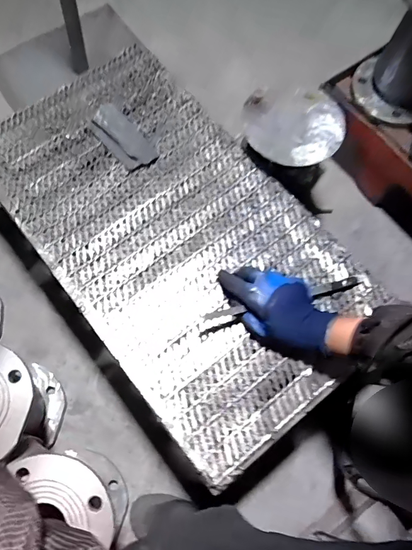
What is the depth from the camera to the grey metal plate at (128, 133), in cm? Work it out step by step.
Opposite edges: (97, 109), (150, 164)
Actual size across the line of sight ≈ 13.4 cm
Size in the image = √((150 − 97)² + (164 − 109)²) = 76 px
Focal length ≈ 380 px
Distance = focal length × actual size / size in the image = 380 × 13.4 / 76 = 67.0 cm
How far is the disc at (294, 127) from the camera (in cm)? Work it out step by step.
Opposite edges: (242, 127), (346, 127)
Actual size across the line of sight ≈ 17.3 cm
Size in the image = 346 − 242 = 104 px
Distance = focal length × actual size / size in the image = 380 × 17.3 / 104 = 63.2 cm
